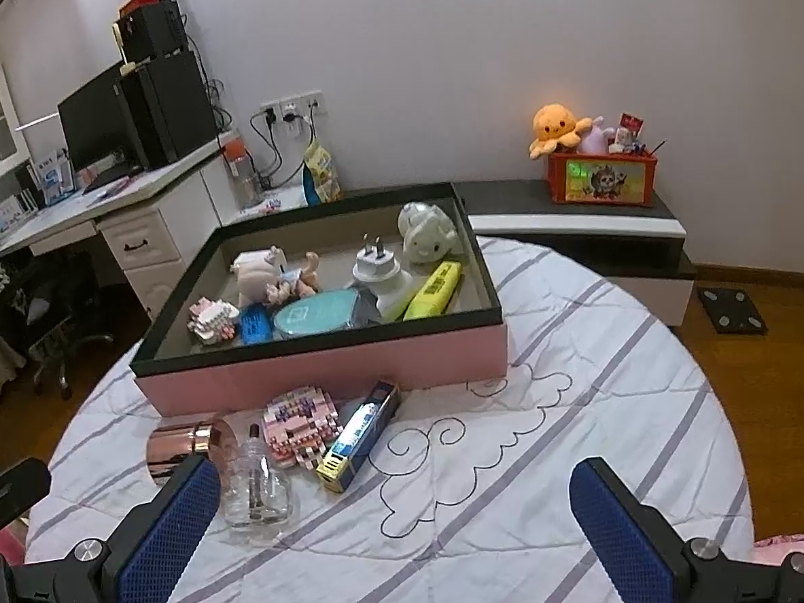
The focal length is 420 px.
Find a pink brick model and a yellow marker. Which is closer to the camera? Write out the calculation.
Pink brick model: at (300, 421), depth: about 26.1 cm
Yellow marker: at (432, 298), depth: about 33.9 cm
Comparison: 26.1 < 33.9
Closer: pink brick model
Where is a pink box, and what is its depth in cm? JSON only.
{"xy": [183, 378], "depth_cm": 28.7}
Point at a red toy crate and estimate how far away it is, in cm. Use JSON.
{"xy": [579, 178], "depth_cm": 108.2}
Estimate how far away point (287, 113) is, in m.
1.30
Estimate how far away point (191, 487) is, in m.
0.09
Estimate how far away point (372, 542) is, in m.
0.21
